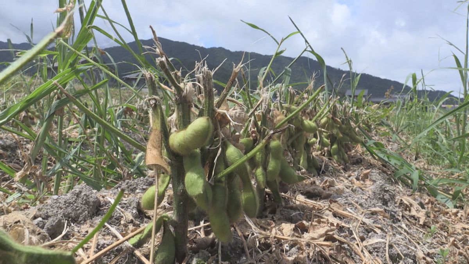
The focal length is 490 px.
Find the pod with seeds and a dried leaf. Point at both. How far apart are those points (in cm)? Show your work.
Pod with seeds: at (196, 180), depth ≈ 32.5 cm
Dried leaf: at (155, 151), depth ≈ 33.8 cm
Offset across the image ≈ 3.4 cm
Depth offset = 33.8 - 32.5 = 1.3 cm
Total distance = √(offset across the image² + depth offset²) = √(3.4² + 1.3²) = 3.6 cm
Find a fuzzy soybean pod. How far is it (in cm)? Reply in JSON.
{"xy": [246, 181], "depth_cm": 37.5}
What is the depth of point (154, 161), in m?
0.336
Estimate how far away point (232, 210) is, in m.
0.363
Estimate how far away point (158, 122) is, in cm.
34.0
